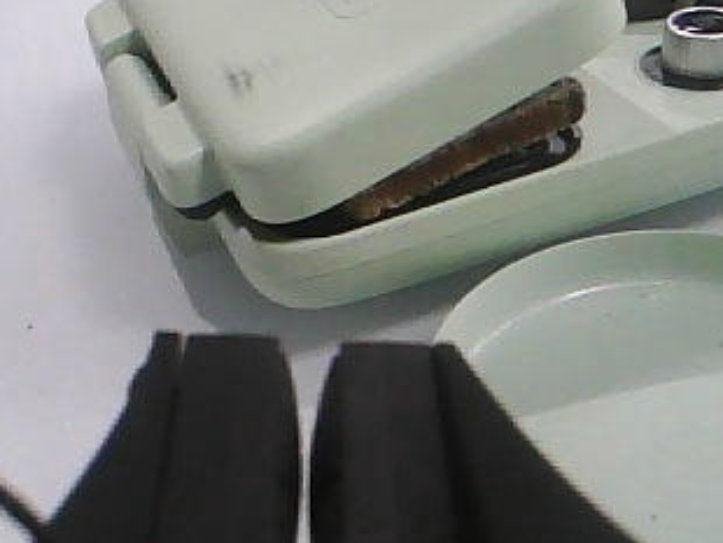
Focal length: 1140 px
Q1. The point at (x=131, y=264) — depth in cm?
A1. 52.0

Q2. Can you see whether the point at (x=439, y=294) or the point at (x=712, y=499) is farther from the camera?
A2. point at (x=439, y=294)

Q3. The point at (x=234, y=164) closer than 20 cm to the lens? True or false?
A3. false

